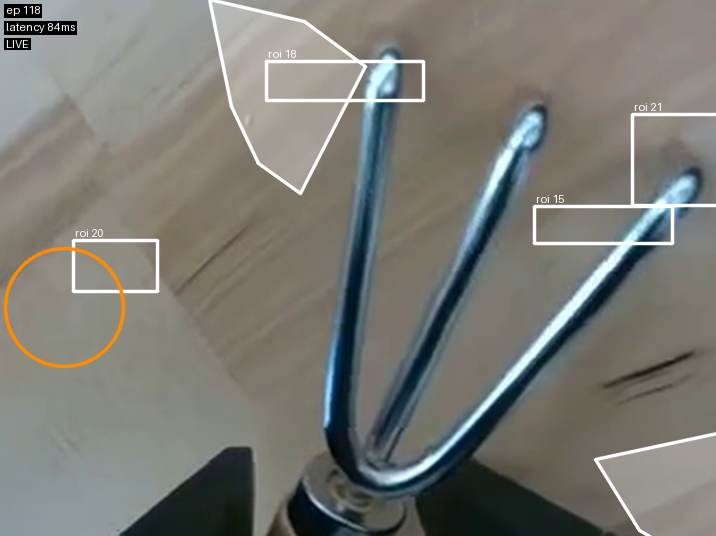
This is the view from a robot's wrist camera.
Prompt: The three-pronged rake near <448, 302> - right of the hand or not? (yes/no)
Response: yes

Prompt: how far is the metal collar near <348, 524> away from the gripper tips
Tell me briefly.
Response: 1.8 cm.

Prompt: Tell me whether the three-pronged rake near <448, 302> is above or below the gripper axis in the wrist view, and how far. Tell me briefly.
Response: About 3.0 cm up.

